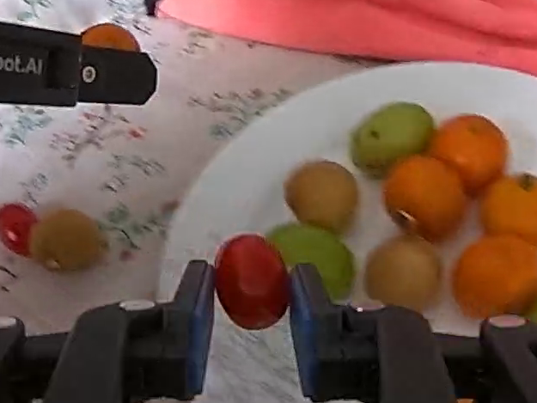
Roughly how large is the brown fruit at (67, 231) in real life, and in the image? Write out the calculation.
True span ~ 2.6 cm
Edges: (67, 209), (67, 271)
Span in pixels = 271 - 209 = 62 px
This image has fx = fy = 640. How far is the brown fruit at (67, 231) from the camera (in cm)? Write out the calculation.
Depth = focal length * true span / span in pixels = 640 * 2.6 / 62 = 26.8 cm
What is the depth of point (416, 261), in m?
0.203
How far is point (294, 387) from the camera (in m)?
0.197
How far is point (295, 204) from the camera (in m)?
0.239
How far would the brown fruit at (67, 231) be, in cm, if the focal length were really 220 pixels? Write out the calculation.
Depth = focal length * true span / span in pixels = 220 * 2.6 / 62 = 9.2 cm
